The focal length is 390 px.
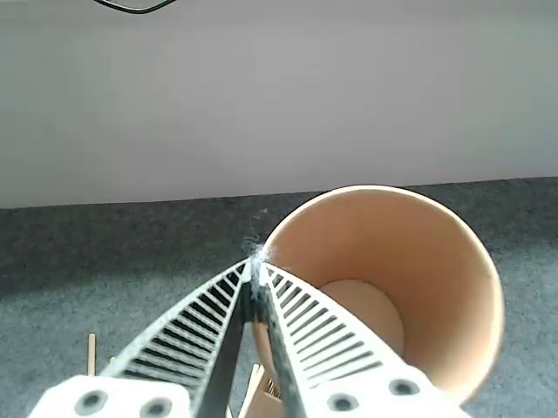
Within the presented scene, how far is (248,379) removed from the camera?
13.45 inches

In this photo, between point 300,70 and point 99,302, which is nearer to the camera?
point 300,70

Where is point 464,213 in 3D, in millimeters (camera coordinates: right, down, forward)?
(210, 5, 447)

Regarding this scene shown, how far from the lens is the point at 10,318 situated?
0.375 m

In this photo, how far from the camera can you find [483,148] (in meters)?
0.427

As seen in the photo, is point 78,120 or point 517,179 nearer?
point 78,120

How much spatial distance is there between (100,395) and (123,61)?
0.979ft

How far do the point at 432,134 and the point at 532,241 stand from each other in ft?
0.527

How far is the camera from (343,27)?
0.982 ft

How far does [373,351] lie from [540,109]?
401 mm

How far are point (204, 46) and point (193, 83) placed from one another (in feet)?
0.125

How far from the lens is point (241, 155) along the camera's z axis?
411 millimetres

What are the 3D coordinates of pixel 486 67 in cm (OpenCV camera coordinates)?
(17.9, -12.2, 34.0)

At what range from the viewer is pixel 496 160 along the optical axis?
17.49 inches

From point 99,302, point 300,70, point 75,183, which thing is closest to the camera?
point 300,70

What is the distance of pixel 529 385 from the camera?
1.109 feet

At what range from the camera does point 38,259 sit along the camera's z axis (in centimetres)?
41.4

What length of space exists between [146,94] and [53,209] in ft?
0.679

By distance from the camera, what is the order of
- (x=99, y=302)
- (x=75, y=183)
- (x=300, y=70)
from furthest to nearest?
(x=75, y=183), (x=99, y=302), (x=300, y=70)

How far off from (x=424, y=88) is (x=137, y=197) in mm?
324

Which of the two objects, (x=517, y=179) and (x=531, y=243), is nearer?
(x=531, y=243)

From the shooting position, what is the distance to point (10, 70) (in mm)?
315

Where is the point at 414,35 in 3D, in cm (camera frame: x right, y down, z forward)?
(10.7, -13.6, 30.9)
